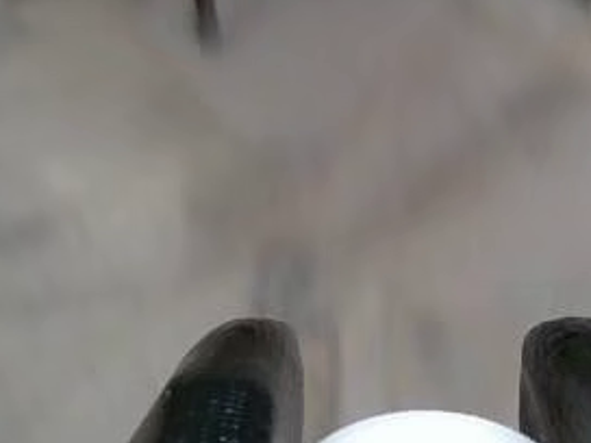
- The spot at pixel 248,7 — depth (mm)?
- 1018 mm.
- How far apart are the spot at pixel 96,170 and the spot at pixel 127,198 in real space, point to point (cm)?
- 5.2 cm.
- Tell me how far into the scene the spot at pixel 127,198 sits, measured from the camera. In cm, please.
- 91.3 cm.
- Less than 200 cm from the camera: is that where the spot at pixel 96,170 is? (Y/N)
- Y.
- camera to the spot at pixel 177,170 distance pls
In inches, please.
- 36.3 in.
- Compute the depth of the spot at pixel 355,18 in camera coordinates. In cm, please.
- 99.1 cm.
